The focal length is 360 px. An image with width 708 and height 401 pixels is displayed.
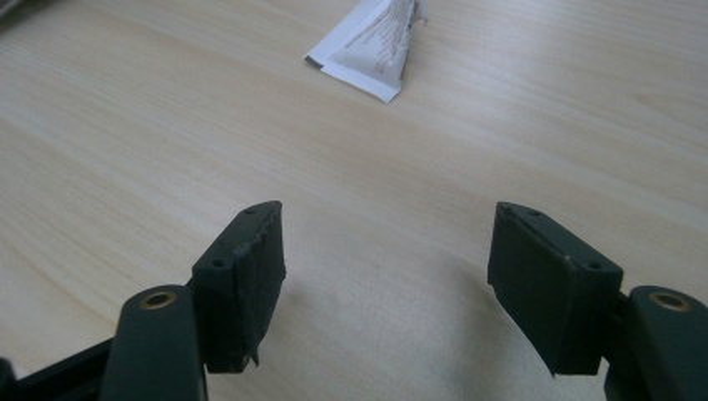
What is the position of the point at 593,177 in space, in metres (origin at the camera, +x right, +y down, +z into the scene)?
(0.091, -0.008, 0.137)

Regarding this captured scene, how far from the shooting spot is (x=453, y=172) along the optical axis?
0.14 meters

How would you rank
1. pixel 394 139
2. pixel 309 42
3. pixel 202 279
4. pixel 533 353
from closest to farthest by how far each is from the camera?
pixel 202 279 < pixel 533 353 < pixel 394 139 < pixel 309 42

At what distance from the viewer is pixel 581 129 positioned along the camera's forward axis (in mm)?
151

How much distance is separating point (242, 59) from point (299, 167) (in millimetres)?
75

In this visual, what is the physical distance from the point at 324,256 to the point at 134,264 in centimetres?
6.2

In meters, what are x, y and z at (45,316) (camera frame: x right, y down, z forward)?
(-0.093, 0.035, 0.109)

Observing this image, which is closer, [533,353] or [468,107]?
[533,353]

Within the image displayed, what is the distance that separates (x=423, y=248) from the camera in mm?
121

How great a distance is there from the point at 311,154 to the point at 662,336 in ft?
0.38

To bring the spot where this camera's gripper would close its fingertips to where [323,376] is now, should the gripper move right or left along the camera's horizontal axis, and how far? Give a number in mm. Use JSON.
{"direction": "left", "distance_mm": 17}

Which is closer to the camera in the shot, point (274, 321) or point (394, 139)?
point (274, 321)

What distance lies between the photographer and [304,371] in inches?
3.97

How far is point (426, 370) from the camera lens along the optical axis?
101mm

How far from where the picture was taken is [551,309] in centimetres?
7.0

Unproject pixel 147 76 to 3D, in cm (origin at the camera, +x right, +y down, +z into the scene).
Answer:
(-9.7, -5.9, 17.0)

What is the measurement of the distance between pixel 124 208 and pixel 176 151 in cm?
2.9

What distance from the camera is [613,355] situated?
0.06 metres

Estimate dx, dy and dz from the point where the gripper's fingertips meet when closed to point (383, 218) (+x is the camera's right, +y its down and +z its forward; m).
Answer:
(0.002, 0.000, 0.015)

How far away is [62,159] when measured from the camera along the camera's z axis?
0.468 ft

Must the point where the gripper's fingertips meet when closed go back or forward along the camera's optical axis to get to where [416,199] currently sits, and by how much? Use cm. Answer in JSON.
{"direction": "forward", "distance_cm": 1.9}

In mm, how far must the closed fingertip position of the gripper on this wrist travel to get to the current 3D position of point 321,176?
36

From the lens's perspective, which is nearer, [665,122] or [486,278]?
[486,278]

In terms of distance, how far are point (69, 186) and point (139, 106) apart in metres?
0.04

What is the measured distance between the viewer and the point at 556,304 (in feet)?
0.23

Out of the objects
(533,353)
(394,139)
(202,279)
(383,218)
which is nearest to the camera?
(202,279)

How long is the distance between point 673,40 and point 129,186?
26.3 cm
